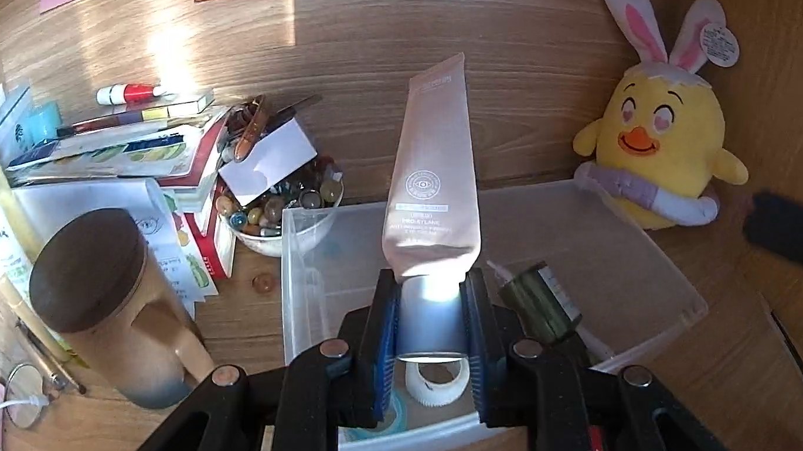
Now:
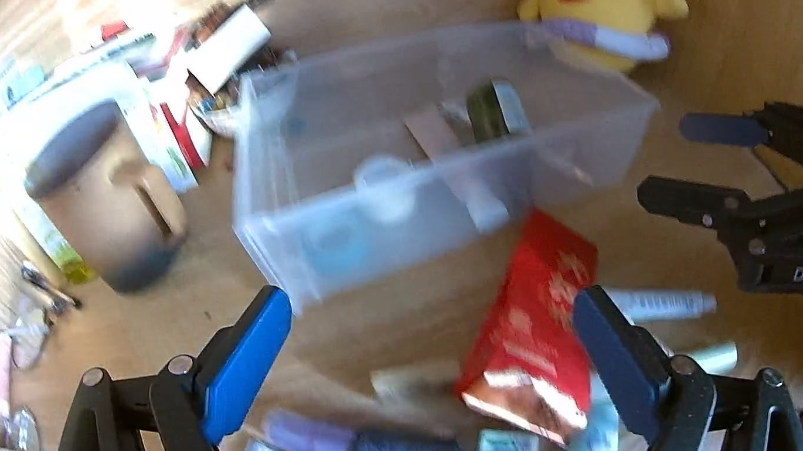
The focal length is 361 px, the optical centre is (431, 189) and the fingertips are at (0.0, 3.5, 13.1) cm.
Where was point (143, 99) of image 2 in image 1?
[168, 214]
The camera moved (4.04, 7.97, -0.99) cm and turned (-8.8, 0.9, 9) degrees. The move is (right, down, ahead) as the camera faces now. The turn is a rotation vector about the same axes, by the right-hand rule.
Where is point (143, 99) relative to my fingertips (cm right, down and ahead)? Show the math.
In image 1: (168, 214)
Lens distortion: too large to triangulate
Depth: about 19.8 cm
Right of the camera: about -21.5 cm
Down from the camera: about -6.7 cm
Offset = (right, down, depth) - fingertips = (-21.5, -6.7, 19.8) - (0.0, 3.5, 13.1) = (-21.5, -10.2, 6.7) cm
Between the fingers? no
